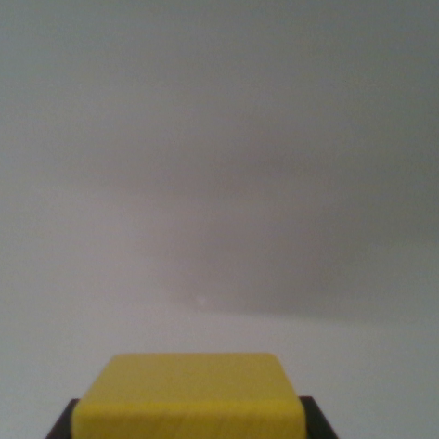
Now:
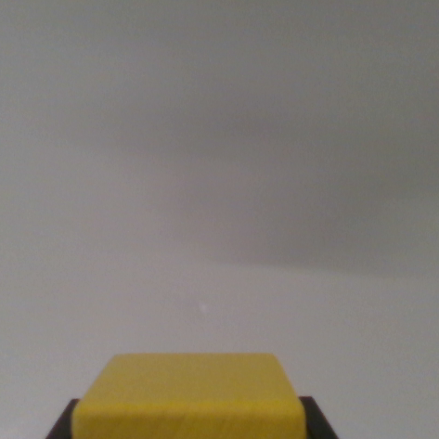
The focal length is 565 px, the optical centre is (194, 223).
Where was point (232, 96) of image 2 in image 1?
[234, 57]
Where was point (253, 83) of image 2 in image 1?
[258, 41]
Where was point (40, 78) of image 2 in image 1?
[12, 36]
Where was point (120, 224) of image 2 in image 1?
[104, 204]
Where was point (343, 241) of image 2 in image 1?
[362, 224]
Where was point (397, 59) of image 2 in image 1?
[424, 14]
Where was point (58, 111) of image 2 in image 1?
[34, 75]
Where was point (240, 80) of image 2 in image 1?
[243, 38]
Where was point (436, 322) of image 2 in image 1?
out of view
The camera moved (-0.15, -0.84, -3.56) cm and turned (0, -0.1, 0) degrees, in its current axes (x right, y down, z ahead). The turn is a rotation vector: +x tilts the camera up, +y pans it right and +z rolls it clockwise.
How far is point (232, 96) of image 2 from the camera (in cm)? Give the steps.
Same point in image 1: (234, 57)
Lens distortion: small
Without the rotation = (234, 57) rotated by (0, 0.1, 0) degrees = (235, 57)
Shift in y = 57 - 96 = -39 px
Pixels from centre = 57 - 223 = -166 px
Depth = (focal length * move down - pixels from centre * move ahead) / shift = (565 * (-0.84) - (-166) * (-3.56)) / (-39) = (-474.6 - 590.96) / (-39) = -1065.56 / (-39) = 27.3 cm
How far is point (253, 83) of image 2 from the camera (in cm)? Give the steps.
Same point in image 1: (258, 41)
Lens distortion: small
Without the rotation = (258, 41) rotated by (0, 0.1, 0) degrees = (259, 41)
Shift in y = 41 - 83 = -42 px
Pixels from centre = 41 - 223 = -182 px
Depth = (focal length * move down - pixels from centre * move ahead) / shift = (565 * (-0.84) - (-182) * (-3.56)) / (-42) = (-474.6 - 647.92) / (-42) = -1122.52 / (-42) = 26.7 cm
